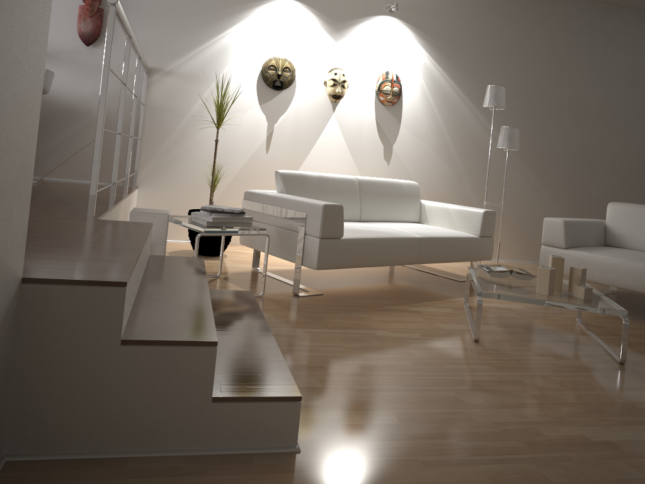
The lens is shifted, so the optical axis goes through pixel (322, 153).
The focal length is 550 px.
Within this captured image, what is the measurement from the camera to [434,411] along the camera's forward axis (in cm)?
189

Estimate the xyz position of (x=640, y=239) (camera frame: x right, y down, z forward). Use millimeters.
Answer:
(2379, 638, 4121)

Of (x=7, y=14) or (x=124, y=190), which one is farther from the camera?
(x=124, y=190)

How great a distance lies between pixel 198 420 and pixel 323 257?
1.78 meters

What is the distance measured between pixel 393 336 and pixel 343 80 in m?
2.86

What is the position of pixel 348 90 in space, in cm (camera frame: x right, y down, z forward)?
(25, -60, 523)

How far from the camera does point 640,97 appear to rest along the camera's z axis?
19.8 feet

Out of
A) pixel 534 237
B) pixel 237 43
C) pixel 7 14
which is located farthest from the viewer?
pixel 534 237

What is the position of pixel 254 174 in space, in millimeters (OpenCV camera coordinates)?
(-622, 193, 5020)

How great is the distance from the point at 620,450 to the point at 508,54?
4461 mm

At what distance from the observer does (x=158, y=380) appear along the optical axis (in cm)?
146

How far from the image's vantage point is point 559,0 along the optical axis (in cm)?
578

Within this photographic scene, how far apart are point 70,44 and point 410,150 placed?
3.20 metres

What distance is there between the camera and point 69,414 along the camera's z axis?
1.41m

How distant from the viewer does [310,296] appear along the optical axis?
335 centimetres

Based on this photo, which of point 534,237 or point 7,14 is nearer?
point 7,14

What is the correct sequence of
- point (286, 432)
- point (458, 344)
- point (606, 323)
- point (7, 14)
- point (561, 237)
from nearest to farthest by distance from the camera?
point (7, 14) < point (286, 432) < point (458, 344) < point (606, 323) < point (561, 237)

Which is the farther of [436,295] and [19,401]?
[436,295]

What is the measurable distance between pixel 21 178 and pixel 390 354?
174 centimetres

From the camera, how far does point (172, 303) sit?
1823 millimetres

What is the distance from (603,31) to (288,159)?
3682 millimetres

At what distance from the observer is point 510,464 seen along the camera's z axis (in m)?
1.59

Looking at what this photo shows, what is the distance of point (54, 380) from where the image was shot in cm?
140
